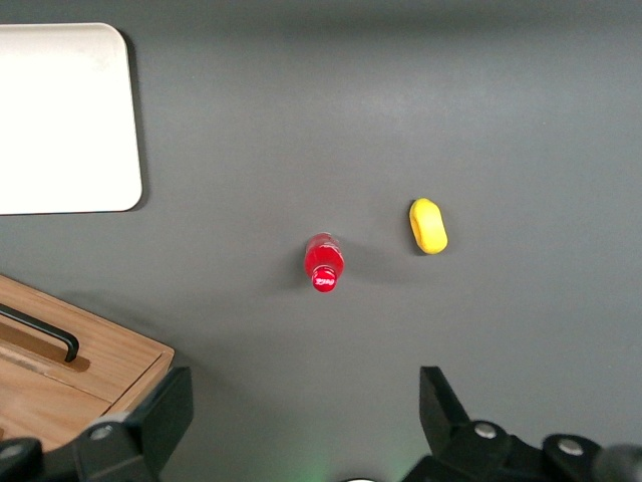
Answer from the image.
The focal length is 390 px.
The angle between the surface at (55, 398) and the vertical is 43°.
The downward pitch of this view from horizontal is 80°.
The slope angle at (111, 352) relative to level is 85°.
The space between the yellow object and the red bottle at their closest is 11.7 cm.
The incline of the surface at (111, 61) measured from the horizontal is 0°.
